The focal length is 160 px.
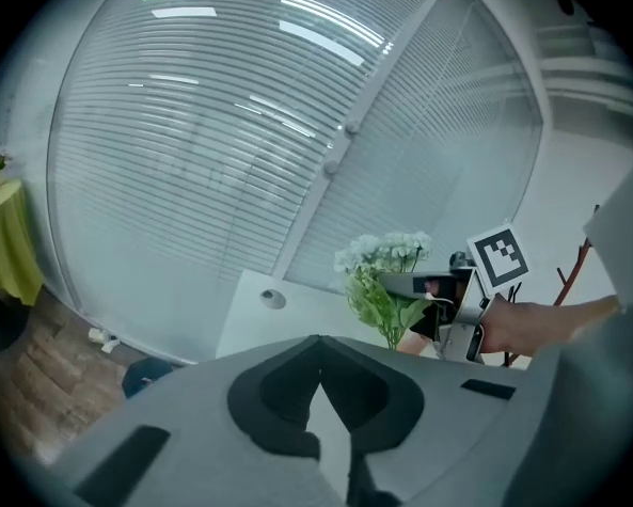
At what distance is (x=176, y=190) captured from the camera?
0.32 meters

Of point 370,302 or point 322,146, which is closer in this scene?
point 370,302

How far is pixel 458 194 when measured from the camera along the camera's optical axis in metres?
0.47

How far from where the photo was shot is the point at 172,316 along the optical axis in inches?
18.37

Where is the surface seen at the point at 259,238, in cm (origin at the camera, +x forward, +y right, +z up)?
(42.2, -15.3, 4.1)

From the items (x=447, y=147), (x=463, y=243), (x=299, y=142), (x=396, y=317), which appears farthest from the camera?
(x=463, y=243)

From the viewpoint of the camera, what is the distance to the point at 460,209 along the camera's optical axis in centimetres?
50.7

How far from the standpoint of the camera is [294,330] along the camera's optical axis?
0.33 metres

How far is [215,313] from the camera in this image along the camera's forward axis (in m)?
0.49

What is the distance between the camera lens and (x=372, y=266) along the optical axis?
0.752ft

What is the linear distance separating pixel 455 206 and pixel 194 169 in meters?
0.84

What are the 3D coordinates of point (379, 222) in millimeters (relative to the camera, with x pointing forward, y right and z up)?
(474, 194, 96)

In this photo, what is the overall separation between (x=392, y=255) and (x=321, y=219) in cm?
25.9

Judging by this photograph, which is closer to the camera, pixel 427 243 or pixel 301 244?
pixel 427 243

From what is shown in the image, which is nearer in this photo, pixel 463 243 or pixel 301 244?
pixel 301 244

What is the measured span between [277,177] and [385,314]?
0.36 metres

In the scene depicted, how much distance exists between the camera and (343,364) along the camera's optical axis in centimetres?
7.6

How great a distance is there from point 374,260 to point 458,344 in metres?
0.15

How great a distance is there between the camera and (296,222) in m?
0.41

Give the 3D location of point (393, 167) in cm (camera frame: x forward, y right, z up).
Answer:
(40.1, 21.7, 24.7)

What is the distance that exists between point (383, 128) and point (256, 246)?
469mm

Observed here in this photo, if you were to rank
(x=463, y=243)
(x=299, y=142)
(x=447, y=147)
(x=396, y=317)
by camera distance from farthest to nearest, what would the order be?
(x=463, y=243) → (x=447, y=147) → (x=299, y=142) → (x=396, y=317)

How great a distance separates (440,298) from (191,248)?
55.6 cm
